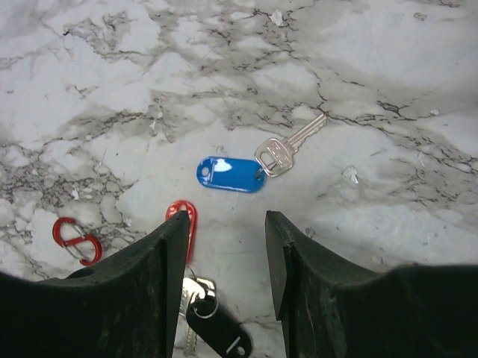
Query: If I pad the canvas so the red clip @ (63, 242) ends up centred, which side needs no padding, left or right? Format: JSON
Result: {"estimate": "right"}
Query: Suppose someone pokes the red clip so it slides left in the picture; does it go away from the centre or toward the centre of the frame? Format: JSON
Result: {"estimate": "away from the centre"}
Query: Treating the image as a 2D array with row 0 at the bottom, is the red clip in a lower-numbered row than the blue tag @ (233, 174)? Format: JSON
Result: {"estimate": "yes"}
Query: Viewed upside down, would the red clip look higher in the photo than the blue tag @ (233, 174)? Format: JSON
Result: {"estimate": "yes"}
